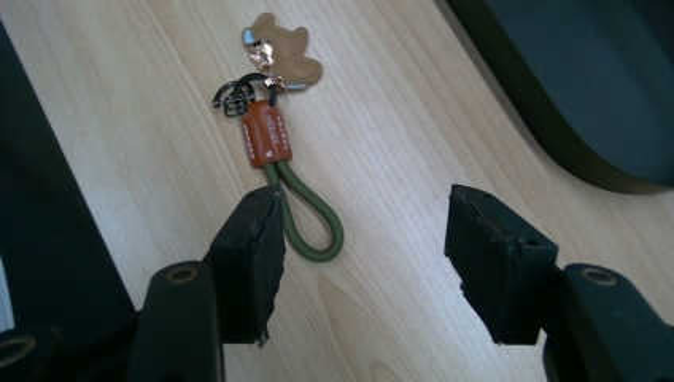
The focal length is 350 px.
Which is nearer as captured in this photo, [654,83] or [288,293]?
[288,293]

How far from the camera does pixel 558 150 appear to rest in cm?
20.9

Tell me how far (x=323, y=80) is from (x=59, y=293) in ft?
0.662

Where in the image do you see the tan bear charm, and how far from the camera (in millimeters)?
[285,50], 221 millimeters

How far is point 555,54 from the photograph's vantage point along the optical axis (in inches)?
9.05

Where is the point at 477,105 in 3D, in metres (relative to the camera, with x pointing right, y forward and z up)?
(0.091, 0.223, 0.055)

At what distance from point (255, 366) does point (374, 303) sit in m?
0.076

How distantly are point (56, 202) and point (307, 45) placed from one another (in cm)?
18.1

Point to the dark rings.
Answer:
(236,96)

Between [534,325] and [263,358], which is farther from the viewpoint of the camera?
[263,358]

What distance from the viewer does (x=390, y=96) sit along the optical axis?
0.727 ft

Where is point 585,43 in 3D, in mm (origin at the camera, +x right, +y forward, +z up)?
(169, 232, 99)

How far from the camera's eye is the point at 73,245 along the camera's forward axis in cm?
20.1

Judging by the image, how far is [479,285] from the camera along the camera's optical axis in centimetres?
8.1

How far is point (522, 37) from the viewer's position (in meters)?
0.231

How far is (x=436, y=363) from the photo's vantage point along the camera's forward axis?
0.197m

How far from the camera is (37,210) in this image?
0.670 ft

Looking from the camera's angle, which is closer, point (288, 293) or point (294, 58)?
point (288, 293)

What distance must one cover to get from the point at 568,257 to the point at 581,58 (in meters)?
0.133
